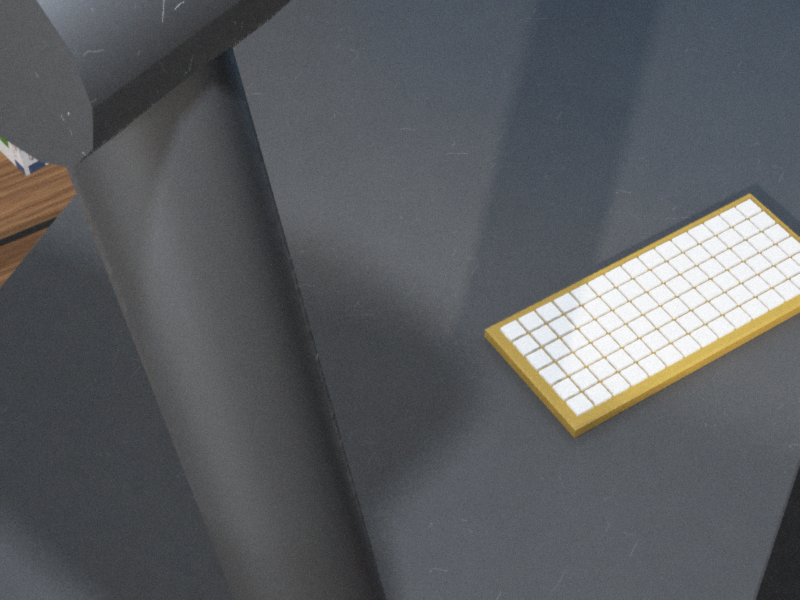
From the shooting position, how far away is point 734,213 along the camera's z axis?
1.409 meters

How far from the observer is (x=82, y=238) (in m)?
1.426

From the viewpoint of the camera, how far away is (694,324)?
132.3cm

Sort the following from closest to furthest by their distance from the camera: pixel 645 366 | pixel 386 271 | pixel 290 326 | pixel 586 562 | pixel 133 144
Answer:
1. pixel 133 144
2. pixel 290 326
3. pixel 586 562
4. pixel 645 366
5. pixel 386 271

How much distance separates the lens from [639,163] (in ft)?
4.852

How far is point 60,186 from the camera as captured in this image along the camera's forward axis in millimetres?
1961

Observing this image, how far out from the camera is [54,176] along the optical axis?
6.473 feet

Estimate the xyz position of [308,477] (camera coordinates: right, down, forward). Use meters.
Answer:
(-0.045, 0.087, 0.753)

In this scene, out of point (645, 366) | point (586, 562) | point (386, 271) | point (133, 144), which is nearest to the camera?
point (133, 144)

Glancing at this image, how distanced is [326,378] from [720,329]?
34.1cm

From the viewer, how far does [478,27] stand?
161.8 centimetres

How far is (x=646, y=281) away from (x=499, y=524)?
278mm

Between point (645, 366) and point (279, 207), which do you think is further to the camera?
point (279, 207)

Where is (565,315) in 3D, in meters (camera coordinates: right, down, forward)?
(0.144, 0.014, 1.336)

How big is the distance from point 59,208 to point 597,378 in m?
0.897

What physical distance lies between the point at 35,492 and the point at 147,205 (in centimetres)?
67.5

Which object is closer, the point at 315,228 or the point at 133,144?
the point at 133,144

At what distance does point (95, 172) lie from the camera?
24.38 inches

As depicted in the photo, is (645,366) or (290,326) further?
(645,366)

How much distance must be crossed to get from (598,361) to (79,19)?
2.714ft

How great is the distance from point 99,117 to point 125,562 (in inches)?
27.72

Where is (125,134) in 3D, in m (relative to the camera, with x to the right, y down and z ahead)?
(-0.108, -0.065, 0.600)

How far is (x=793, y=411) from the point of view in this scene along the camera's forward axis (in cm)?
128.1
